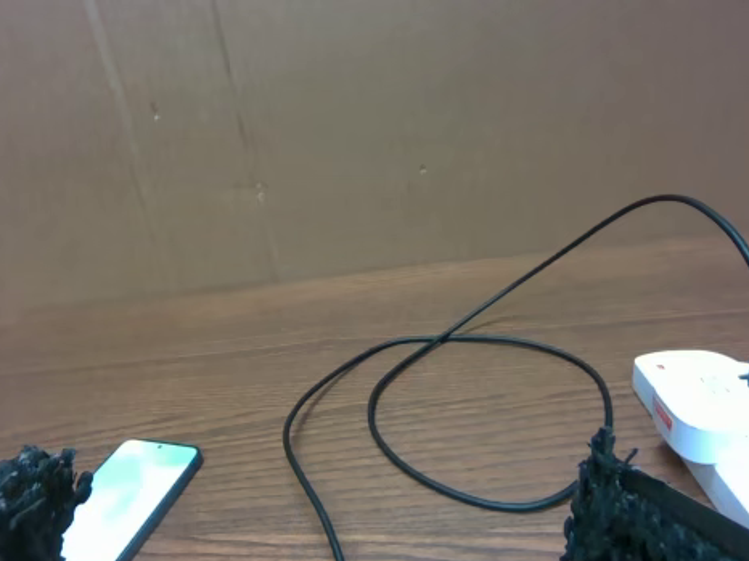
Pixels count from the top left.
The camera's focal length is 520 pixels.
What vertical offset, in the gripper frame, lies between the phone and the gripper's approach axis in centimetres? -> 20.7 down
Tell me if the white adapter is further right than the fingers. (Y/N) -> Y
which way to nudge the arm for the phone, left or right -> left
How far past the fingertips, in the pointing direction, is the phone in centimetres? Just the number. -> 20.6
